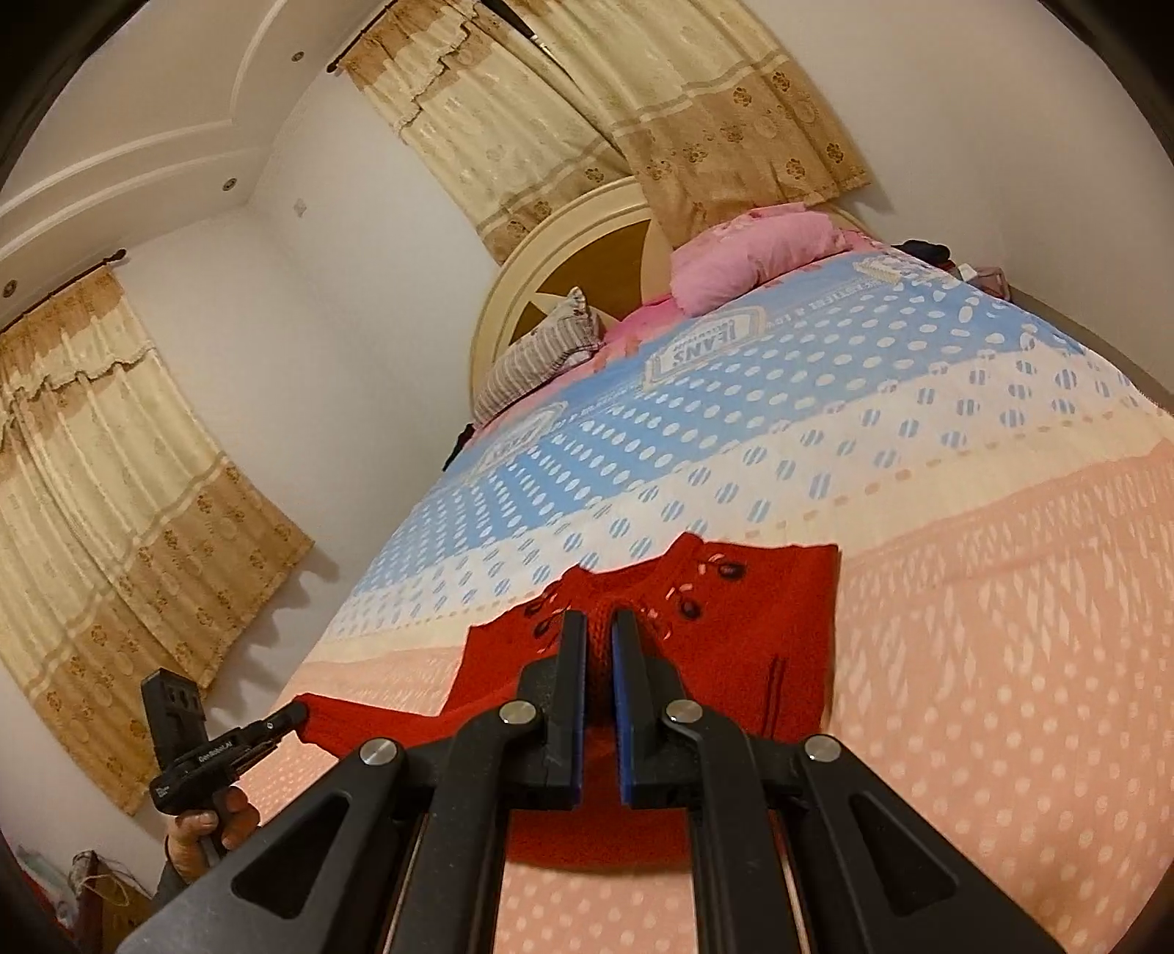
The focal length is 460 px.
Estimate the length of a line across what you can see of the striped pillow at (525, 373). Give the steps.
Physical span ≈ 65.2 cm
Edges: (474, 420), (594, 311)
Span in pixels = √((594 - 474)² + (420 - 311)²) = 162 px
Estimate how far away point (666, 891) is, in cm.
19.0
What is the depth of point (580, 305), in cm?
166.9
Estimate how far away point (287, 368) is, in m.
1.824
